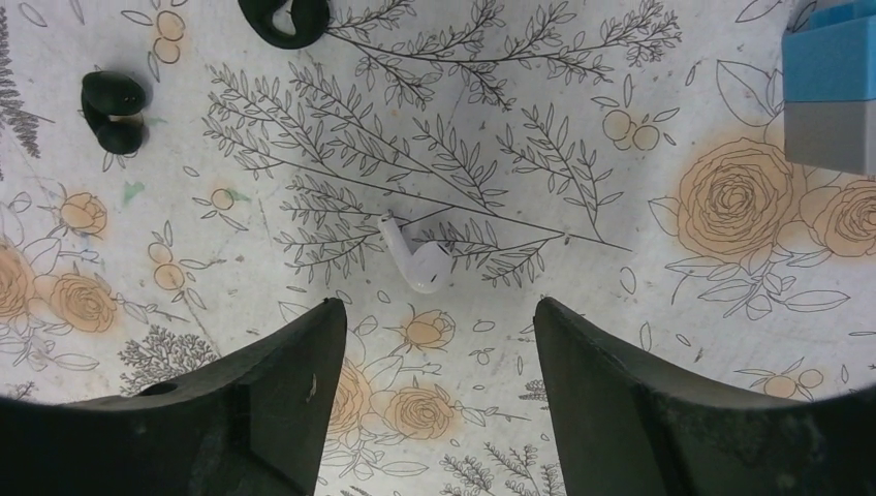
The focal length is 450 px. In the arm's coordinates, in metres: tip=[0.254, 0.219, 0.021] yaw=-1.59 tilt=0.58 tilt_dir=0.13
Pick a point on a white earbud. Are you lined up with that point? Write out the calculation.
White earbud: pixel (427, 264)
Spot straight below the gripper: (445, 287)
Gap right in the image ≈ -0.005 m
Gap up in the image ≈ 0.013 m
Image right, in the arm's axes = (cos(yaw), sin(yaw)) = (cos(-1.59), sin(-1.59)) = (-0.019, -1.000)
Image up, in the arm's axes = (-sin(yaw), cos(yaw)) = (1.000, -0.019)
Move = gap right × image right + gap up × image up = -0.005 × (-0.019, -1.000) + 0.013 × (1.000, -0.019) = (0.013, 0.005) m
Target = tip + move = (0.254, 0.219) + (0.013, 0.005) = (0.267, 0.224) m
Length of the move = √(0.013² + 0.005²) = 0.014 m
Lined up (within 0.02 m)? 0.014 < 0.02, so yes
